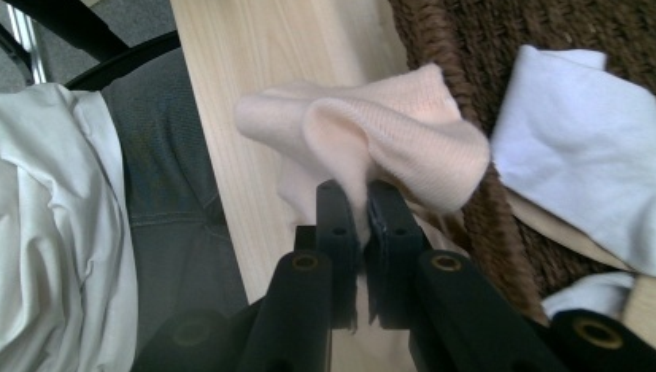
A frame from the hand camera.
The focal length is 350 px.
Query: What distance is pixel [154, 13] from the camera at (centimetres)? Roughly is fine. Write numbers in words.
Result: One hundred six centimetres
Query: How far from the camera would you say the pale blue-white sheet at [583, 139] is (centimetres)? Roughly is fine. Write numbers in words.
Result: Eighteen centimetres
Query: Estimate how far from the lens the peach cloth at [367, 139] is. Report lengths in centimetres. Roughly is fine. Write numbers in words.
Result: Ten centimetres
Query: How far from the peach cloth at [367, 139] is the pale blue-white sheet at [583, 139] (centimetres)? Roughly is fine. Write numbers in words.
Result: Fifteen centimetres
Query: Let me know the depth of pixel [67, 62]. Report lengths in centimetres. Roughly is fine. Write numbers in words.
Result: One hundred twenty-two centimetres
Query: Tell me the distance from the camera to pixel [29, 54]. Report lengths in centimetres. Roughly is fine. Write numbers in words.
Result: One hundred twenty-three centimetres
Query: What's the length of the vector from pixel [29, 54] to pixel [67, 62] (centimetres)? Roughly is fine. Write numbers in words.
Result: Sixteen centimetres
Query: Along the viewing direction, how far away is pixel [590, 277] (centimetres)? Roughly is fine. Write numbers in words.
Result: Nineteen centimetres
